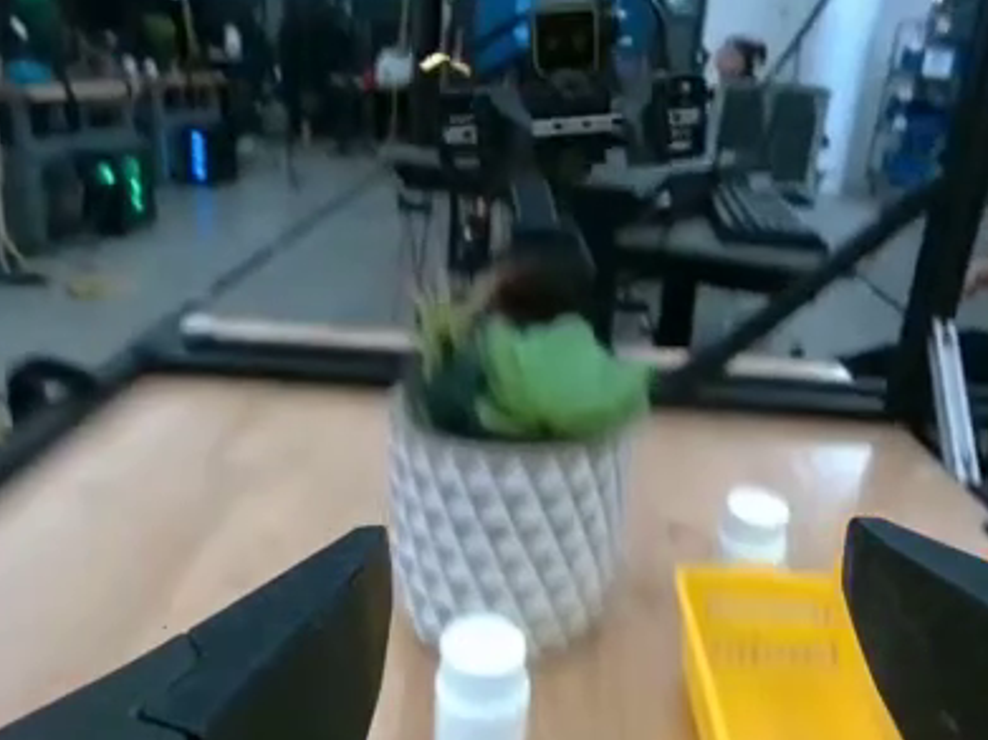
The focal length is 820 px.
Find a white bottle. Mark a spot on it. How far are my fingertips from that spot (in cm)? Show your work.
Where the fingertips would meet: at (613, 547), depth ≈ 11.0 cm
White bottle: at (483, 683), depth ≈ 33.1 cm
Ahead = object depth - fingertip depth = 33.1 - 11.0 = 22.1 cm
Right of the fingertips ≈ -3.2 cm
Down from the fingertips ≈ 9.4 cm
Total distance = √(ahead² + right² + down²) = √(22.1² + (-3.2)² + 9.4²) = 24.2 cm
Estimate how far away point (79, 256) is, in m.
3.92
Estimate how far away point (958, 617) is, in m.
0.08
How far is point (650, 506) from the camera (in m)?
0.61
